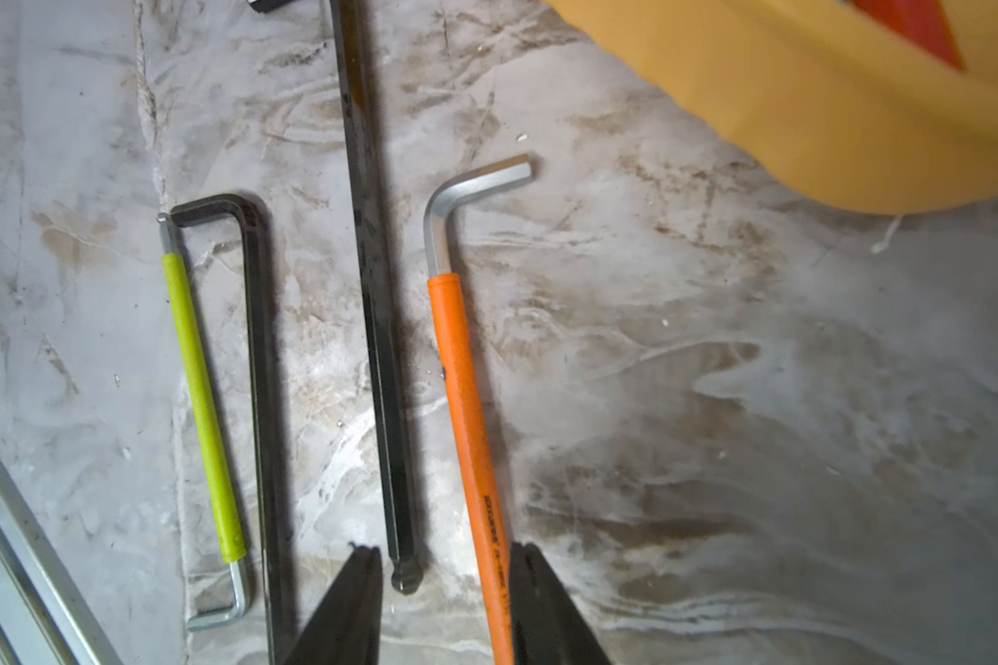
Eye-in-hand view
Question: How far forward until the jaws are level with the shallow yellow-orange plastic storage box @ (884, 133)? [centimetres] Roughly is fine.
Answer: 3

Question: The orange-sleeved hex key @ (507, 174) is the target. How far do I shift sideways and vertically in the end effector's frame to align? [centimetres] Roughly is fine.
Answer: right 2; up 7

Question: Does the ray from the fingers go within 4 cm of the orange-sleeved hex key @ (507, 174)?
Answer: No

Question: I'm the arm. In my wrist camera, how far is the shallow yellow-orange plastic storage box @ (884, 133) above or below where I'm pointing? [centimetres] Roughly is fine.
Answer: up 8

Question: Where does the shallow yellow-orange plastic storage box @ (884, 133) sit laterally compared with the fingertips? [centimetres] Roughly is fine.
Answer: right 9

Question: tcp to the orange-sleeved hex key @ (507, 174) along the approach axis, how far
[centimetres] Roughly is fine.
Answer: 9

